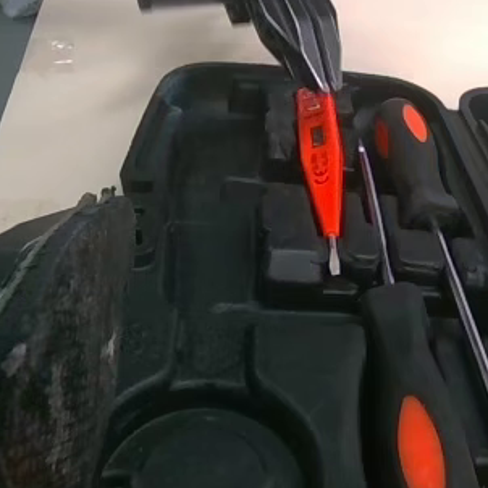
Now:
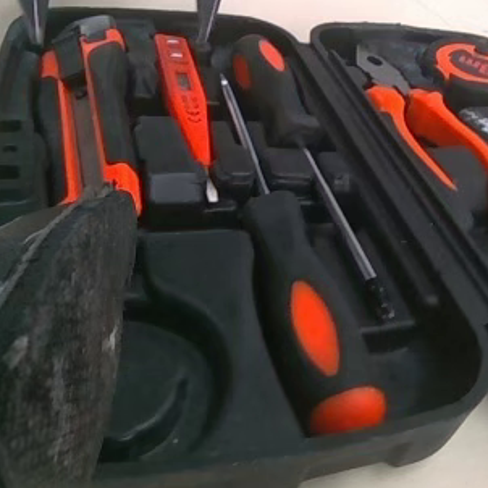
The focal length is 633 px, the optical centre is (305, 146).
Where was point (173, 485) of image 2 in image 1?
out of view
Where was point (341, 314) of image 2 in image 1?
[458, 443]
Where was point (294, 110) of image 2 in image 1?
[432, 187]
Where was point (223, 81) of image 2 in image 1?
[361, 148]
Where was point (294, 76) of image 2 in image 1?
[437, 148]
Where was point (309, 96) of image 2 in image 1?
[451, 170]
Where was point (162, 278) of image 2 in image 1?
[266, 376]
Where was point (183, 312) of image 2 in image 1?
[284, 418]
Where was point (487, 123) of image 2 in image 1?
out of view
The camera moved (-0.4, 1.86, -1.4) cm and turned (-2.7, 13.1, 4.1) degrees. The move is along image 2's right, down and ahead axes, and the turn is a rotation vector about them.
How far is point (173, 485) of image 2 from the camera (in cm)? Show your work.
In image 1: out of view, so can't triangulate
Depth ≈ 14.4 cm
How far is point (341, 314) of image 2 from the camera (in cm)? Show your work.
In image 1: (458, 443)
Lens distortion: small
With the camera's turn undone = (458, 443) rotated by (2.7, -13.1, -4.1) degrees = (328, 393)
Parallax in y = 393 - 314 = 79 px
Pixels from centre = 393 - 146 = 247 px
Depth = (focal length * move down - pixels from centre * move ahead) / parallax = (633 * 1.86 - 247 * (-1.4)) / 79 = (1177.38 - (-345.8)) / 79 = 1523.18 / 79 = 19.3 cm
